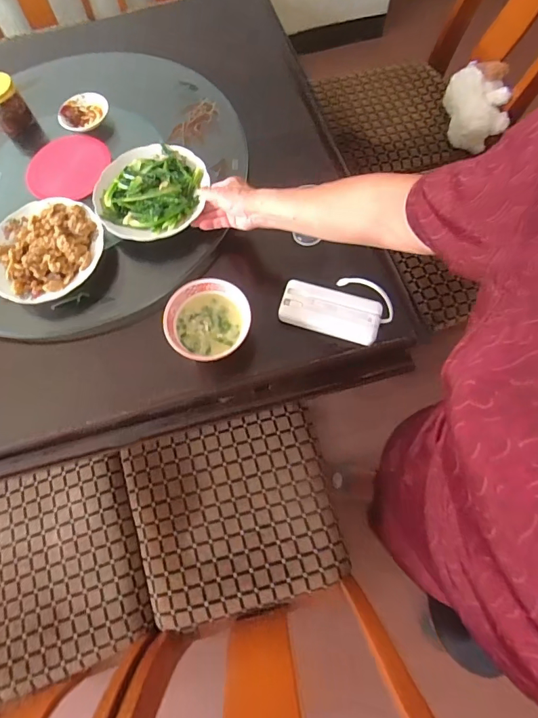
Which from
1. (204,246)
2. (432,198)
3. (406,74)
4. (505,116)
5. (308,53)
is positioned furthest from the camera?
(308,53)

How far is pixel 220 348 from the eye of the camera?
2.164ft

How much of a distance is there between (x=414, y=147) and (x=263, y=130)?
62.5 cm

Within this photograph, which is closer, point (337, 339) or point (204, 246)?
point (337, 339)

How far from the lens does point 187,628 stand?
90.0 cm

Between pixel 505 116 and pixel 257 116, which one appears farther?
pixel 505 116

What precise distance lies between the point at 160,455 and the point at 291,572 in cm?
34.4

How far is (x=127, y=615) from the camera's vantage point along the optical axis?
0.90m

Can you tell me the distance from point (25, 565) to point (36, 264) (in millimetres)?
614

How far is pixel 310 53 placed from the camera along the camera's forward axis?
2296 mm

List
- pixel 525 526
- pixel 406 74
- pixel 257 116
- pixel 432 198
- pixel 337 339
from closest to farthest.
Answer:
pixel 525 526 < pixel 432 198 < pixel 337 339 < pixel 257 116 < pixel 406 74

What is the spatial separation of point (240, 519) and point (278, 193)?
64.7cm

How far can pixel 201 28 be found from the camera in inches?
44.88

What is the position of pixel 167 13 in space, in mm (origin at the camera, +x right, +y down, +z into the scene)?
(-291, -984, 1101)

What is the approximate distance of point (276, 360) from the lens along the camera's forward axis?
0.70 metres

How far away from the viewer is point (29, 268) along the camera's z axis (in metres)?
0.70

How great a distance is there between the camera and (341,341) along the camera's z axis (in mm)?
703

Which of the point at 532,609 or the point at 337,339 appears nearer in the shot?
the point at 532,609

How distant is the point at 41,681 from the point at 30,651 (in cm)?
5.2

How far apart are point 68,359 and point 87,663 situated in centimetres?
55.8

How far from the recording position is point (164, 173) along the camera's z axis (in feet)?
2.40

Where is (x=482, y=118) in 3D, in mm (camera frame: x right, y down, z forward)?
(565, -648, 1136)

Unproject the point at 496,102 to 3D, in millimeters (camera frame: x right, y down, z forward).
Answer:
(603, -692, 1136)
